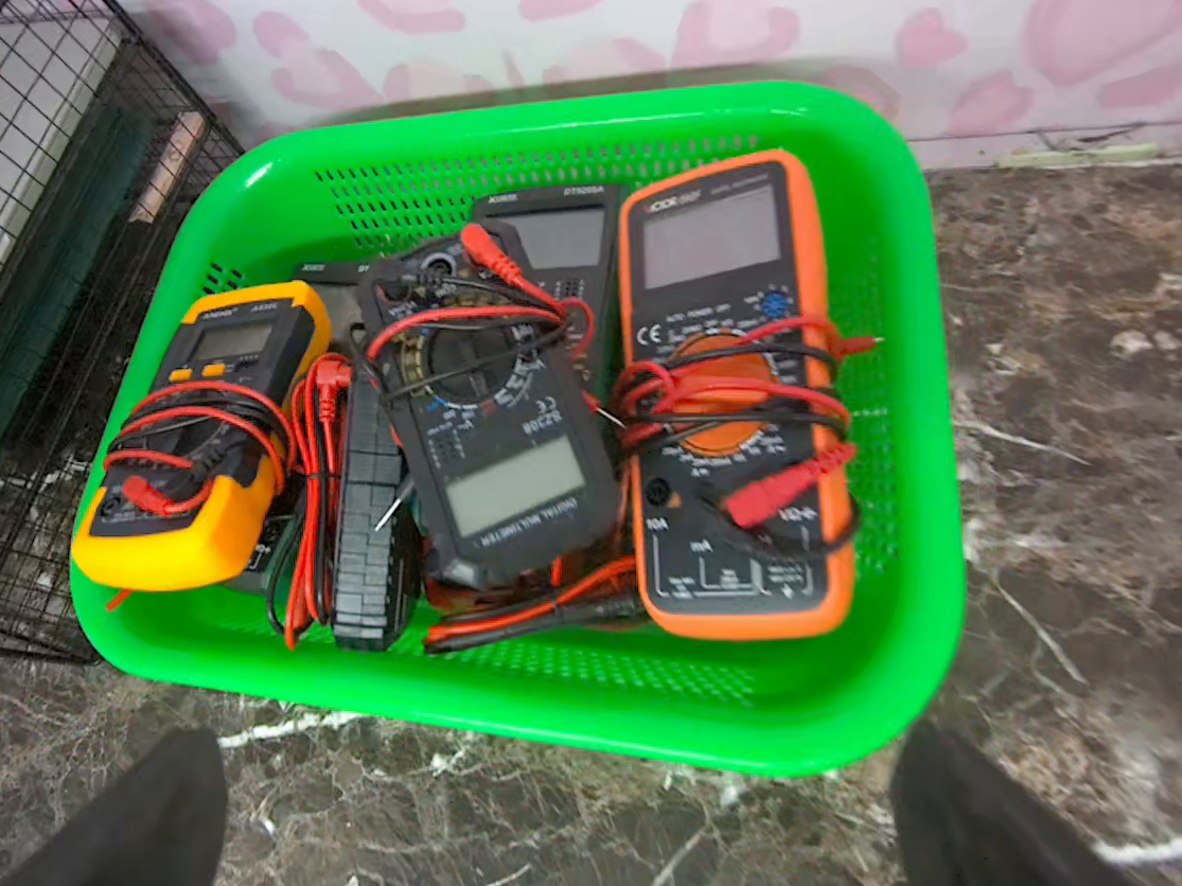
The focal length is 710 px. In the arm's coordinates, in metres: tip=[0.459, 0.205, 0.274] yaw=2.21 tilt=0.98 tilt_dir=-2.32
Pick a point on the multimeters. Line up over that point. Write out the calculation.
Multimeters: pixel (505, 443)
Where the gripper would land: (710, 776)
Gap right in the image ≈ -0.049 m
Gap up in the image ≈ 0.094 m
Image right, in the arm's axes = (cos(yaw), sin(yaw)) = (cos(2.21), sin(2.21)) = (-0.597, 0.803)
Image up, in the arm's axes = (-sin(yaw), cos(yaw)) = (-0.803, -0.597)
Move = gap right × image right + gap up × image up = -0.049 × (-0.597, 0.803) + 0.094 × (-0.803, -0.597) = (-0.046, -0.095) m
Goal = tip + move = (0.459, 0.205) + (-0.046, -0.095) = (0.413, 0.110) m
Length of the move = √((-0.046)² + (-0.095)²) = 0.106 m
Already lined up (within 0.02 m)? 0.106 ≥ 0.02, so no
